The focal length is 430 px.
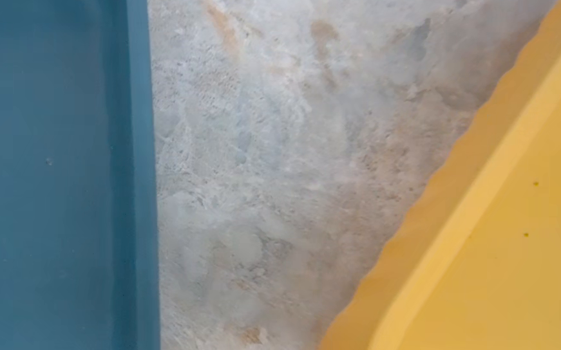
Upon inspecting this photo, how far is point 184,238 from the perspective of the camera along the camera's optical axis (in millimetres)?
170

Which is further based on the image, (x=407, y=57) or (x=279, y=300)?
(x=407, y=57)

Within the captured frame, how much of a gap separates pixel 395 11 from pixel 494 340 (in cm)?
12.9

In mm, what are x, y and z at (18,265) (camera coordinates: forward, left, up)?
(144, 99, -32)

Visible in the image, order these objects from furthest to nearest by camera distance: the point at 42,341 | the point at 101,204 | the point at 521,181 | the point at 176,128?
the point at 521,181, the point at 176,128, the point at 101,204, the point at 42,341

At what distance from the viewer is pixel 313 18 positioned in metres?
0.211

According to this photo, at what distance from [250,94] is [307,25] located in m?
0.039

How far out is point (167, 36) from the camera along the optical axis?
0.190 m

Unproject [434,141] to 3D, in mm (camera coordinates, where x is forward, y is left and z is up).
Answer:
(209, -57, 11)

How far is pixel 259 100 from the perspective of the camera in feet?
0.637

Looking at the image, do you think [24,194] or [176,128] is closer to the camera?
[24,194]

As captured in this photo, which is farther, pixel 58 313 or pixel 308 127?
pixel 308 127

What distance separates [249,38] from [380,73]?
56mm

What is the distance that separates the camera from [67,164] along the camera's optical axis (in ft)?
0.526

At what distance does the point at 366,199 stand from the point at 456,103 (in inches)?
2.12

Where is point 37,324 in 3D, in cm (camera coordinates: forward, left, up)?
(14.1, 8.9, -5.3)

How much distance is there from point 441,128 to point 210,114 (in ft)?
0.305

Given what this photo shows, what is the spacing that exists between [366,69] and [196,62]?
71 mm

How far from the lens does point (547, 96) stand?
0.141m

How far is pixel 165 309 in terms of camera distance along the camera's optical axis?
0.527 feet

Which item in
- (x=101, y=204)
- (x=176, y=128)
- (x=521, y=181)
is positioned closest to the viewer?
(x=101, y=204)

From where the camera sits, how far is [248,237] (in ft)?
0.580

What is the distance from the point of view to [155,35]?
188 millimetres
